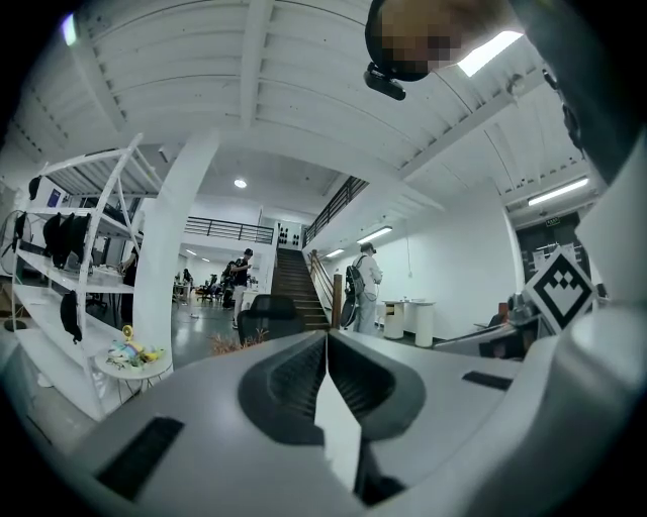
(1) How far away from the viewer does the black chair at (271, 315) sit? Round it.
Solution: In this image, the depth of the black chair at (271, 315) is roughly 105 cm.
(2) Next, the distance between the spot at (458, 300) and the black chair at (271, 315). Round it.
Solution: The spot at (458, 300) and the black chair at (271, 315) sit about 266 cm from each other.
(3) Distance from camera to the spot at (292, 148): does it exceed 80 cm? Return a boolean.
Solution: true
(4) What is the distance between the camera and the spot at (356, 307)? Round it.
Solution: The z-distance from the camera to the spot at (356, 307) is 201 cm.
